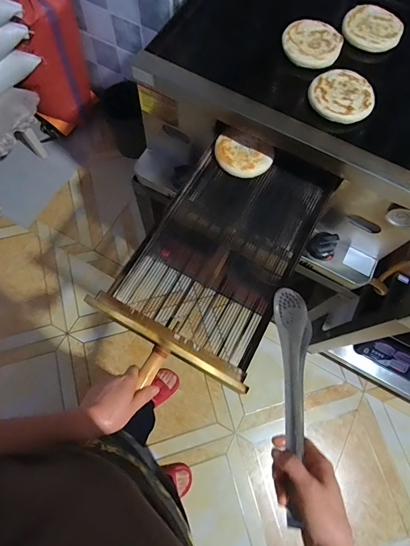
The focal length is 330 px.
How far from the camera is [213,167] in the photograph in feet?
2.287

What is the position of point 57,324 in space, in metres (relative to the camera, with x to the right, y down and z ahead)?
(-0.595, 0.207, 1.331)

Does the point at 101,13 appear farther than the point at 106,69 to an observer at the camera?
No

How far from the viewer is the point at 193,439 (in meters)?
1.246

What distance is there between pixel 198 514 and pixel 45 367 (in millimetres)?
796

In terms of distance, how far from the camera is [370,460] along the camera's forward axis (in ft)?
4.037

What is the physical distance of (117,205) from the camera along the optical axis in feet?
5.279

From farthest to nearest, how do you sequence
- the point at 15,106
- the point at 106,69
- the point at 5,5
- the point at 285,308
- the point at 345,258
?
1. the point at 106,69
2. the point at 15,106
3. the point at 5,5
4. the point at 345,258
5. the point at 285,308

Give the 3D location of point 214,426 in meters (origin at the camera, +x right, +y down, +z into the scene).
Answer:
(0.034, 0.586, 1.255)

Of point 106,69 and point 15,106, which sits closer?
point 15,106

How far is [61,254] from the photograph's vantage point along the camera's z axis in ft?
4.692

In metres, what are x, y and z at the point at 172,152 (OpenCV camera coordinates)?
(-0.078, -0.291, 0.796)

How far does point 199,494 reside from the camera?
122.6cm

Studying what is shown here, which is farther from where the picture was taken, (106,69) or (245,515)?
(106,69)

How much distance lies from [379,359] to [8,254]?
59.75 inches

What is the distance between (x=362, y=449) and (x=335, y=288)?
78.8cm

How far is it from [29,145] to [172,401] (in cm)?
132.5

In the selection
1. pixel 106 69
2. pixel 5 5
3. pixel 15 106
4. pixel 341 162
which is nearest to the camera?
pixel 341 162

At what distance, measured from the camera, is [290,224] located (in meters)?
0.660

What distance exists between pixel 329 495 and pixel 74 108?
1817 mm

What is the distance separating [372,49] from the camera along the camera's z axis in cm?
71.1

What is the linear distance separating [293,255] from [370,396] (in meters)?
0.958

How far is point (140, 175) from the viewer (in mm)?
843
